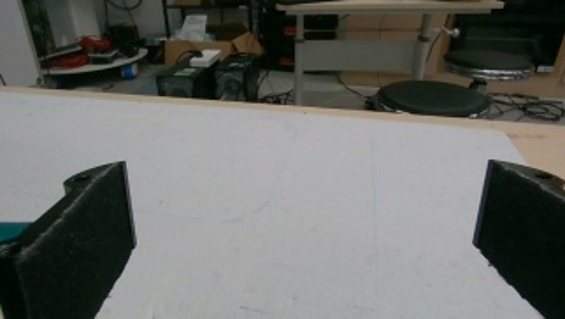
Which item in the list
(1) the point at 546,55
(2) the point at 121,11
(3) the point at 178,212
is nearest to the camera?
(3) the point at 178,212

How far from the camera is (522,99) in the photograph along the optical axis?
2.502 metres

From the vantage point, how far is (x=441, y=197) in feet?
0.901

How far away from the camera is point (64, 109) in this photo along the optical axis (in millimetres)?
429

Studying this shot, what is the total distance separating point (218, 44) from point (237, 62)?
74.5cm

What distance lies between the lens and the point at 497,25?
2.398 metres

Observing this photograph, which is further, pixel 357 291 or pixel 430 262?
pixel 430 262

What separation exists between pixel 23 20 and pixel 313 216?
2.316 metres

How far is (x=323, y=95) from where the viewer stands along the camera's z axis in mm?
2481

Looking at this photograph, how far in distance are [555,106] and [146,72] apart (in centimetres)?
277.8

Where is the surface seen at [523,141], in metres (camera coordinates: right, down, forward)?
(0.249, -0.019, 0.406)

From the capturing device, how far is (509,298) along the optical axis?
0.635 ft

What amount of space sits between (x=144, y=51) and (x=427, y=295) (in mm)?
3137

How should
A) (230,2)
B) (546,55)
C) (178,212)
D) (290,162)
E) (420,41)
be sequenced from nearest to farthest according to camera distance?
(178,212) < (290,162) < (420,41) < (546,55) < (230,2)

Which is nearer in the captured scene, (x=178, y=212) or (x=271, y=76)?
(x=178, y=212)

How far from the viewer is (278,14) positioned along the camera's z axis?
2729 mm

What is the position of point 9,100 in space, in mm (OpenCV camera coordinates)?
(-342, -74, 458)

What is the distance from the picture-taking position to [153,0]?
312.2cm

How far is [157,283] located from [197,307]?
0.029 m

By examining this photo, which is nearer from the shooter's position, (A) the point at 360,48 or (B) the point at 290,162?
(B) the point at 290,162

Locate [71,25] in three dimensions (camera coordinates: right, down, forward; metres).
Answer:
(-1.503, -0.954, 2.626)

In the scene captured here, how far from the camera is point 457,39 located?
2479 mm

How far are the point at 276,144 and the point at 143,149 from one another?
12.1cm
